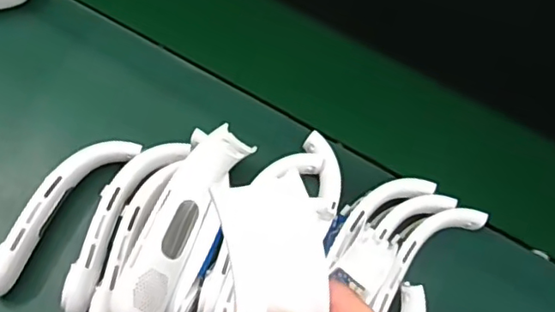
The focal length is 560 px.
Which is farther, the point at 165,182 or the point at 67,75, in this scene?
the point at 67,75

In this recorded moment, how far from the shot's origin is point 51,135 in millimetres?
646

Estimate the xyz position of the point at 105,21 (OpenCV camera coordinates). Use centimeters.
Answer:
(-20.8, -16.3, 67.0)

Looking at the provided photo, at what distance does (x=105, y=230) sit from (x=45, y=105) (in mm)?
201

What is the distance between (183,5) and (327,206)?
45.5cm

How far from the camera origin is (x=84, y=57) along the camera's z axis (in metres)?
0.67

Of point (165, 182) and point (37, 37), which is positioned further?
point (37, 37)

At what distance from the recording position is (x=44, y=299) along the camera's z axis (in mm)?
561

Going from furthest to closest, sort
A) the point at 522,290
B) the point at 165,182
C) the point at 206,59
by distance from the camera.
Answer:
1. the point at 206,59
2. the point at 522,290
3. the point at 165,182

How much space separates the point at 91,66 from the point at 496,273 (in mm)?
518

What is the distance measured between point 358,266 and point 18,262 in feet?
1.07

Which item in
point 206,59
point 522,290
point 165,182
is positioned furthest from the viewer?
point 206,59

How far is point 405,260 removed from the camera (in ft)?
1.81

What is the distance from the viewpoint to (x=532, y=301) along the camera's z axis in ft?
2.01

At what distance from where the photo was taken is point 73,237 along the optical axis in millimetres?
573

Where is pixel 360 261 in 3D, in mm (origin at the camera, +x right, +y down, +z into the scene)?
(76, 97, 524)

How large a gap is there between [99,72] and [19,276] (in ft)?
0.80

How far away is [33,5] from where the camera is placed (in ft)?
2.19

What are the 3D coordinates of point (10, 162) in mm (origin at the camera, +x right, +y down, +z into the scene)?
(-301, 7, 630)

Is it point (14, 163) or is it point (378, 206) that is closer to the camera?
point (378, 206)

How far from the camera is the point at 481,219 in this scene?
582mm

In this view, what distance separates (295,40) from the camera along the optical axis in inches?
36.08

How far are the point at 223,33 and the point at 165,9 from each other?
3.80 inches
